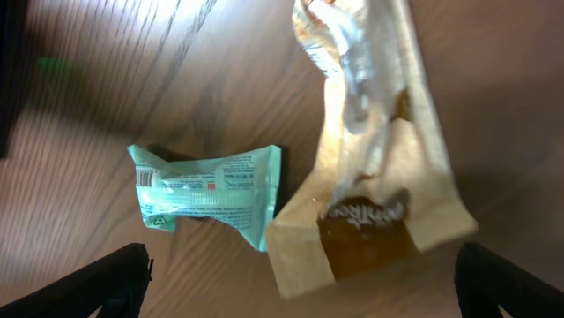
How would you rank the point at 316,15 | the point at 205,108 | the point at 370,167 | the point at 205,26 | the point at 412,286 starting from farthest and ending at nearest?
the point at 412,286, the point at 205,108, the point at 205,26, the point at 370,167, the point at 316,15

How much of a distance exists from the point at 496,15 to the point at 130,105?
0.867ft

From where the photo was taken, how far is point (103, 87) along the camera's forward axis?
23.1 cm

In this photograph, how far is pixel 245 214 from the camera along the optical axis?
0.212m

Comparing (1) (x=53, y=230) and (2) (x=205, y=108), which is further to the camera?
(1) (x=53, y=230)

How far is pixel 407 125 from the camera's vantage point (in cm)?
18.3

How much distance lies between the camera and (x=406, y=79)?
0.185m

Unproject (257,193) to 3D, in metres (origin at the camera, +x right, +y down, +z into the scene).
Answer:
(-0.020, 0.025, 0.214)

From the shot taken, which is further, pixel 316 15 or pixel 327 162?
pixel 327 162

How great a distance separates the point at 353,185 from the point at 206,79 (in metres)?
0.132

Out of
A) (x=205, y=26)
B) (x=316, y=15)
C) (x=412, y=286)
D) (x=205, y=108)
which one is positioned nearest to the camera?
(x=316, y=15)

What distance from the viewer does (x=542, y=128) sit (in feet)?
0.625

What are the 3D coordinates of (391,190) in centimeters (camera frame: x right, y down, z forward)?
(7.1, 2.1, 19.0)

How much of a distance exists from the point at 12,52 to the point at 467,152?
36.3 centimetres

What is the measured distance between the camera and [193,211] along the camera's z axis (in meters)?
0.206

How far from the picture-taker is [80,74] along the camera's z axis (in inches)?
9.02

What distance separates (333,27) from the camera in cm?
13.2

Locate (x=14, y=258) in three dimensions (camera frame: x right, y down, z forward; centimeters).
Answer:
(-32.4, 11.9, 34.0)

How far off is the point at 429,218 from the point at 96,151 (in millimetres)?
292

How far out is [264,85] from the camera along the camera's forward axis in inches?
8.22

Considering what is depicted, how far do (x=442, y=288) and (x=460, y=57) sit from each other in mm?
199

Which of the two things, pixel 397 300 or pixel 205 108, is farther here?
pixel 397 300

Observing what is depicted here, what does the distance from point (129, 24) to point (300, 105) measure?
0.138 m
